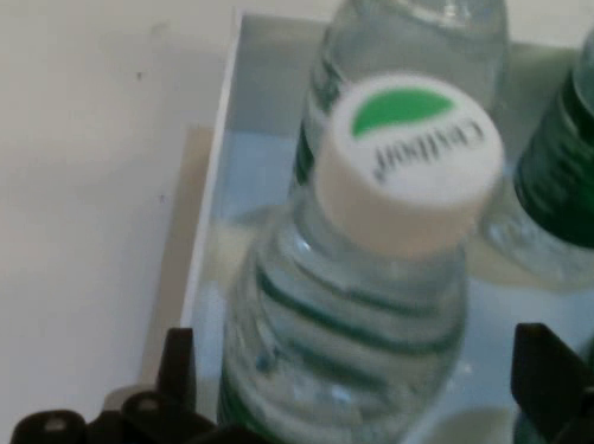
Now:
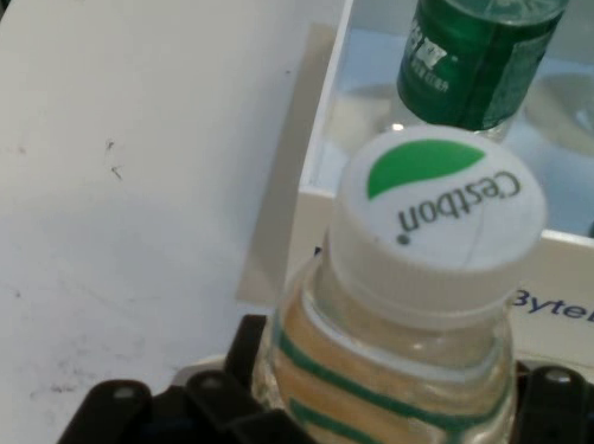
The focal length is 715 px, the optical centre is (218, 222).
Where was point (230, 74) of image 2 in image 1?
[95, 203]
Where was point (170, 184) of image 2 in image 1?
[24, 370]
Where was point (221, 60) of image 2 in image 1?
[83, 186]
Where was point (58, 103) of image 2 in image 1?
out of view
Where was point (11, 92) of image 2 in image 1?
out of view
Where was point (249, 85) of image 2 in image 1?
[118, 218]
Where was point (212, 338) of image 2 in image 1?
out of view
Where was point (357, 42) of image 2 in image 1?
[240, 151]
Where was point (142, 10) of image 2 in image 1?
out of view
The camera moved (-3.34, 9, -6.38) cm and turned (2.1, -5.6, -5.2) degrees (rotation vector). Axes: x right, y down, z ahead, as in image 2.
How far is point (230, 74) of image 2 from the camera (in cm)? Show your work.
Match in image 1: (95, 203)
Lens distortion: small
Without the rotation = (95, 203) rotated by (-2.1, 5.6, 5.2) degrees = (167, 221)
Disparity in y = 221 − 74 = 147 px
Pixels from centre = 221 − 222 = -1 px
Depth = (focal length × move down − pixels from centre × move ahead) ÷ disparity = (715 × 9 − (-1) × (-6.38)) ÷ 147 = (6435 − 6.38) ÷ 147 = 6428.62 ÷ 147 = 43.7 cm
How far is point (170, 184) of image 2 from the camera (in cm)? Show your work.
Match in image 1: (24, 370)
Lens distortion: small
Without the rotation = (24, 370) rotated by (-2.1, 5.6, 5.2) degrees = (83, 379)
Disparity in y = 379 − 184 = 195 px
Pixels from centre = 379 − 222 = 157 px
Depth = (focal length × move down − pixels from centre × move ahead) ÷ disparity = (715 × 9 − 157 × (-6.38)) ÷ 195 = (6435 − (-1001.66)) ÷ 195 = 7436.66 ÷ 195 = 38.1 cm
